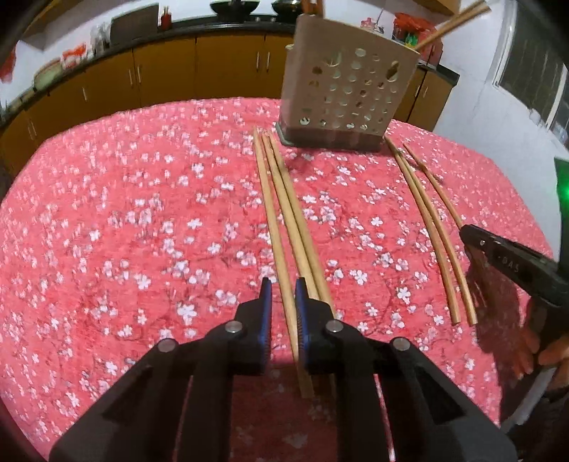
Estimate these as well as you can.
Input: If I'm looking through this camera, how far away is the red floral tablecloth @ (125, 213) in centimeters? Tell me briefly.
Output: Roughly 14.6 centimetres.
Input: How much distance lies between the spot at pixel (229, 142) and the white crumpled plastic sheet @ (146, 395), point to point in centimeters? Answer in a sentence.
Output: I don't see any white crumpled plastic sheet in this image.
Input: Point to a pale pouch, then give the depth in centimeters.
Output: I don't see the pale pouch anywhere in the frame.
